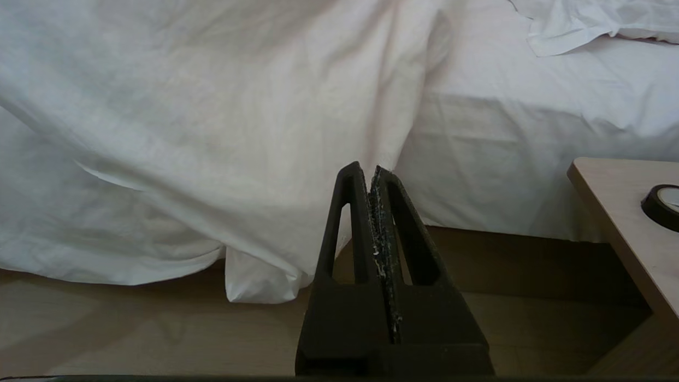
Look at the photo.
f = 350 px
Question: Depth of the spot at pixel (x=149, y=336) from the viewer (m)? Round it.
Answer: Somewhere near 0.76 m.

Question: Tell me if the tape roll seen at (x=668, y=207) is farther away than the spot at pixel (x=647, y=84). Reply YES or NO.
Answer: NO

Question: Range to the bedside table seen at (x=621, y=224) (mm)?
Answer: 352 mm, roughly.

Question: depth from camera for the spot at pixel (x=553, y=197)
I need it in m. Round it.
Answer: That's 0.51 m.

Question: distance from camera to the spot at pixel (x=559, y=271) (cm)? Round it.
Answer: Roughly 80 cm.

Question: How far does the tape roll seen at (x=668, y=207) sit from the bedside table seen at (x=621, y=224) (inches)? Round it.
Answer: About 2 in.

